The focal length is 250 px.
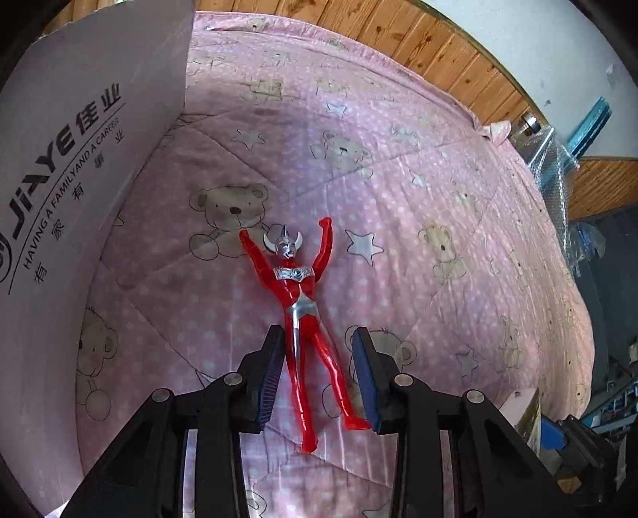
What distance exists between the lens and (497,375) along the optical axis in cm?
16.7

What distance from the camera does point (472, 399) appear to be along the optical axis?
6.2cm

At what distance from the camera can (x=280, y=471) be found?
92mm

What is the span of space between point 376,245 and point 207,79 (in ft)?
0.889

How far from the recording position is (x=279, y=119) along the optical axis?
0.663ft

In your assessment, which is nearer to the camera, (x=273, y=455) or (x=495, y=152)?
(x=273, y=455)

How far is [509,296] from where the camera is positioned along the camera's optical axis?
22.0 cm

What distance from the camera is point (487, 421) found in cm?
5.2

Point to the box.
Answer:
[80, 132]

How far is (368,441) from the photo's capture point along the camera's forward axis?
11.3cm

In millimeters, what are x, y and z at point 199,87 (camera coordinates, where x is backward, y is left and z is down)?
(-190, 132, -203)

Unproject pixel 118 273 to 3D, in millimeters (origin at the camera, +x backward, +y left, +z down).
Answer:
(-103, 112, 2)

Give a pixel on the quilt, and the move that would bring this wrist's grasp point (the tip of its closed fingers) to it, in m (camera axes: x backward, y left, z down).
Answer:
(438, 191), offset (-0.113, -0.136, -0.124)

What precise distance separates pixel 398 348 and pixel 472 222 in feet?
0.650

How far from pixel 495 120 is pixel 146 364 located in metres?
0.907

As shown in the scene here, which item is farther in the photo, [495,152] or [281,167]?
[495,152]

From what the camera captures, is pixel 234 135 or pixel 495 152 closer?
pixel 234 135

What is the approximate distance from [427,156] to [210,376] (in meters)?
0.327

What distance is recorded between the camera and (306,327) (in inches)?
4.82
